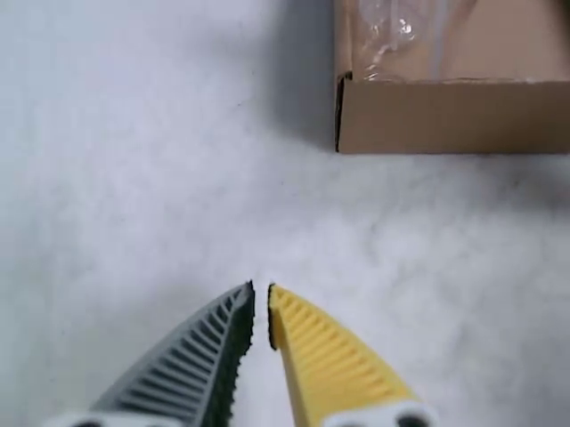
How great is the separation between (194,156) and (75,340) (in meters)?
0.094

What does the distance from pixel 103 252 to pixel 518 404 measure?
0.570 ft

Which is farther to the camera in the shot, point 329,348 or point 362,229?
point 362,229

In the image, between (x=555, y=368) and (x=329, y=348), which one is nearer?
(x=329, y=348)

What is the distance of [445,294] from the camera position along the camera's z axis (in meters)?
0.157

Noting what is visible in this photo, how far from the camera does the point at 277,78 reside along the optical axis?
20.1 centimetres

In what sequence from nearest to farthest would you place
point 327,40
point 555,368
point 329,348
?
point 329,348 < point 555,368 < point 327,40

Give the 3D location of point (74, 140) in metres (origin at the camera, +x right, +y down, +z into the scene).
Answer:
(-0.106, -0.037, 0.201)

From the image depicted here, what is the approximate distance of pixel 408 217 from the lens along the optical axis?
0.172m

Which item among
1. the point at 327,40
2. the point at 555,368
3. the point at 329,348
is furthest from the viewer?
the point at 327,40

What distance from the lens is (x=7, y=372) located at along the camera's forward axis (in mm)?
164

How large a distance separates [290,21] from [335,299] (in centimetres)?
14.7

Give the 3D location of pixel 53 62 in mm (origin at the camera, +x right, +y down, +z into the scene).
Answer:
(-128, -83, 221)

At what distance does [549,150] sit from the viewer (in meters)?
0.178

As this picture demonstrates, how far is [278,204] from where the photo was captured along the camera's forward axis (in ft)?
0.591

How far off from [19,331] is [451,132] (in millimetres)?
201

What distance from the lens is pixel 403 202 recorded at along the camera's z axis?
175 mm

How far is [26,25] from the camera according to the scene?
23.5cm

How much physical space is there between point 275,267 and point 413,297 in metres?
0.057

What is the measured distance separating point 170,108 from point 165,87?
0.044ft

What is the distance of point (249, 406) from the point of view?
0.150 meters

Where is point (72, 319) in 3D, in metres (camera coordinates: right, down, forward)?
(-0.090, 0.044, 0.169)

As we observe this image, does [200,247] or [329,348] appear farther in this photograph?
[200,247]
